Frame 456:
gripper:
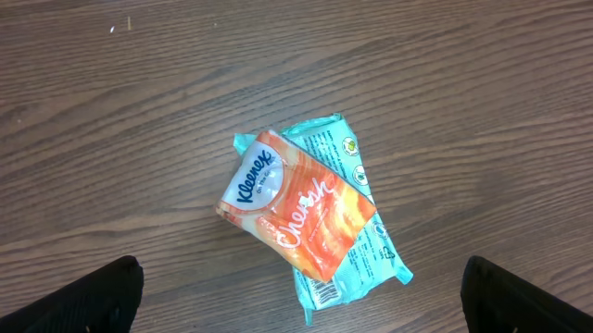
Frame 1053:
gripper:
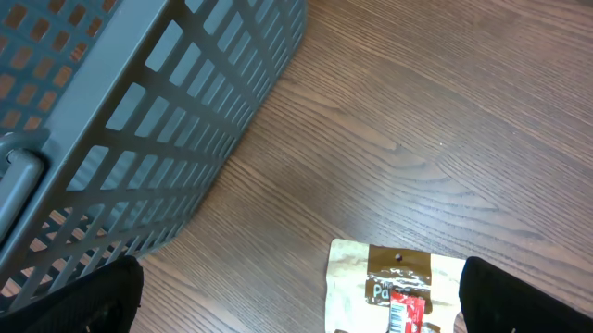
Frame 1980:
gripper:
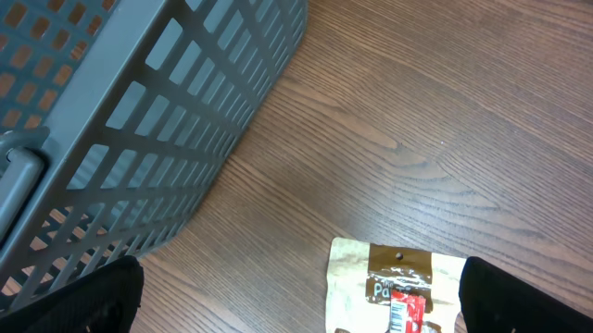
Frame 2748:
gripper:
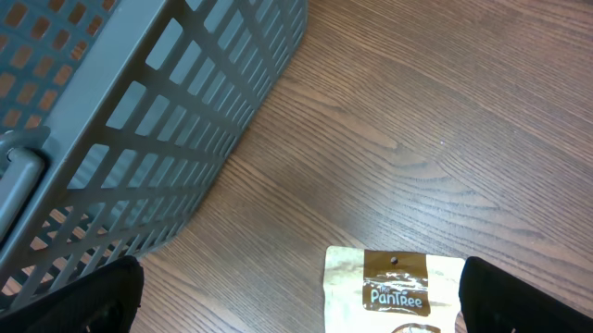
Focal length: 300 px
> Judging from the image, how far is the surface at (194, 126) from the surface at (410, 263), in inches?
About 10.9 in
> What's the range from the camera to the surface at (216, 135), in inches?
About 11.2 in
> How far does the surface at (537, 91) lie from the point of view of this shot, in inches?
About 13.8 in
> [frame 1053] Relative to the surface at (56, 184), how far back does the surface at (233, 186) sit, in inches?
About 10.1 in
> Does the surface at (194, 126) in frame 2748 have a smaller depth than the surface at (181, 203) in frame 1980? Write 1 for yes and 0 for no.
1
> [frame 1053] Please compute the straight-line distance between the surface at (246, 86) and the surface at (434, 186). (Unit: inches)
About 9.5 in
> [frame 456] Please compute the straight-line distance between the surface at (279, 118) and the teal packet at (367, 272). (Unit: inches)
About 6.6 in
